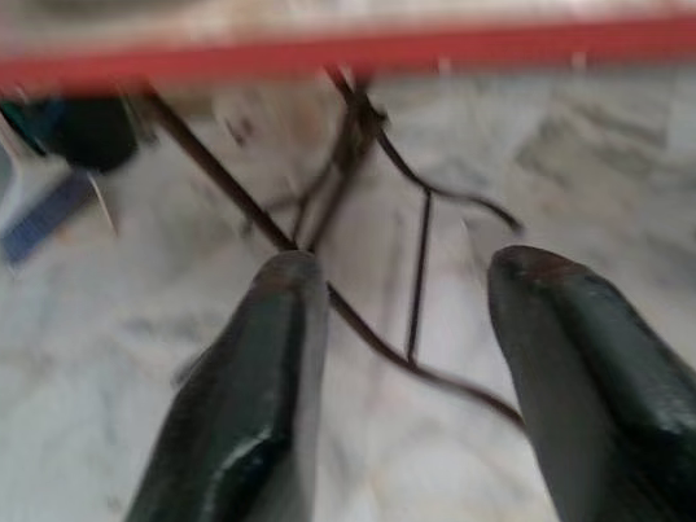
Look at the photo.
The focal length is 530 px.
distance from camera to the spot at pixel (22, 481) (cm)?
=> The camera is 91.1 cm from the spot at pixel (22, 481).
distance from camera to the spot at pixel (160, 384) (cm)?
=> The camera is 101.2 cm from the spot at pixel (160, 384).
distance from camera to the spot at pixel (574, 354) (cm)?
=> The camera is 6.5 cm from the spot at pixel (574, 354).
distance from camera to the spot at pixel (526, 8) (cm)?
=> The camera is 18.3 cm from the spot at pixel (526, 8).
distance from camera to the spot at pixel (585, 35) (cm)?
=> The camera is 18.1 cm from the spot at pixel (585, 35).
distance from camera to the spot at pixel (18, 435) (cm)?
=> The camera is 97.7 cm from the spot at pixel (18, 435).
